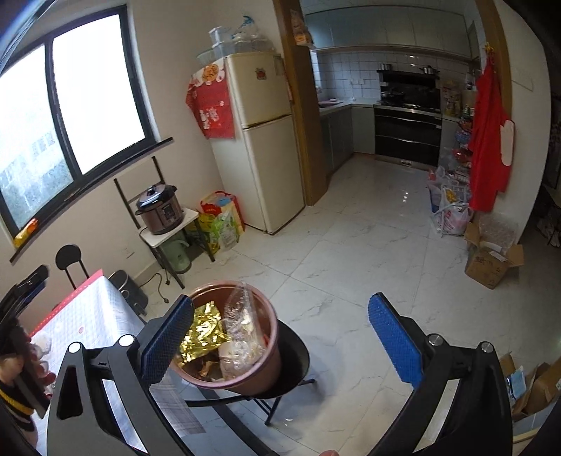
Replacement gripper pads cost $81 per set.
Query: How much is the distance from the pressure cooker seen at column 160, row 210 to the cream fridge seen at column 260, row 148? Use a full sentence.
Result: Measured point to point, the pressure cooker seen at column 160, row 210 and the cream fridge seen at column 260, row 148 are 0.7 m apart.
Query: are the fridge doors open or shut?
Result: Both fridge doors are shut.
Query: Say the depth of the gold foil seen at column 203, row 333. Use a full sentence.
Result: Along the camera's viewing axis, the gold foil seen at column 203, row 333 is 0.5 m out.
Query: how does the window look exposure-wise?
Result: Overexposed, mostly blown out to white.
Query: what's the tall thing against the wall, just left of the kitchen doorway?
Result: It's a cream two-door fridge with a red cloth hanging on its side.
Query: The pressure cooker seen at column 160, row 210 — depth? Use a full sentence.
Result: The image puts the pressure cooker seen at column 160, row 210 at a depth of 1.1 m.
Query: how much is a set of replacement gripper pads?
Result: $81 per set
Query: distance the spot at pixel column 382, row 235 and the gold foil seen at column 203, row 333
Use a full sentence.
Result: As the crow flies, the spot at pixel column 382, row 235 to the gold foil seen at column 203, row 333 is 1.5 m.
